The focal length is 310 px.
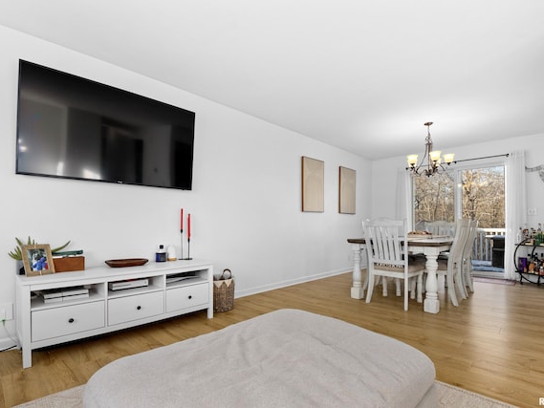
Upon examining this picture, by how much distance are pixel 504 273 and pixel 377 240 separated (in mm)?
3325

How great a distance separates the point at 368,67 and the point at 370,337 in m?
2.46

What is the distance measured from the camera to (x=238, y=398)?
0.90m

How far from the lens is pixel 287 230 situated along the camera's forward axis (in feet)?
15.5

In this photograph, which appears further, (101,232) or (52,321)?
(101,232)

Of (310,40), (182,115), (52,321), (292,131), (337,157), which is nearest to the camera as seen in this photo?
(52,321)

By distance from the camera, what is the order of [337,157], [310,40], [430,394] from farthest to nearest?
[337,157] → [310,40] → [430,394]

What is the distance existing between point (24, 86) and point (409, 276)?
3964 millimetres

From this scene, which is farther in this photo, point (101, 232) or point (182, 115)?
point (182, 115)

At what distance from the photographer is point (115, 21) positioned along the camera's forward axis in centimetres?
224

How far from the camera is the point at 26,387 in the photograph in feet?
5.69

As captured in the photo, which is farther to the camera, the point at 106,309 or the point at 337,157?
the point at 337,157

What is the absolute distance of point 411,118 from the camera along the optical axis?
4.32 meters

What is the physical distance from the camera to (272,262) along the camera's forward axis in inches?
174

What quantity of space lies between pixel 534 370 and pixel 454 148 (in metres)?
4.83

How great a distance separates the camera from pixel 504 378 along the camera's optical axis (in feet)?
6.29

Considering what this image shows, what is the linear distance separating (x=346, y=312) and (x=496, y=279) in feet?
11.7

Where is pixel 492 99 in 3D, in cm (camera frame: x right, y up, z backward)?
(257, 121, -366)

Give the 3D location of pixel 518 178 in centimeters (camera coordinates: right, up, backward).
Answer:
(407, 43, -522)

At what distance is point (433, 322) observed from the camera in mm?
2986

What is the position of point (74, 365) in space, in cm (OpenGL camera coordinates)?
(-131, -107, -201)

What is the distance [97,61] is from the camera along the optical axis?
277 centimetres

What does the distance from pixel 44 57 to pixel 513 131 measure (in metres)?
6.20
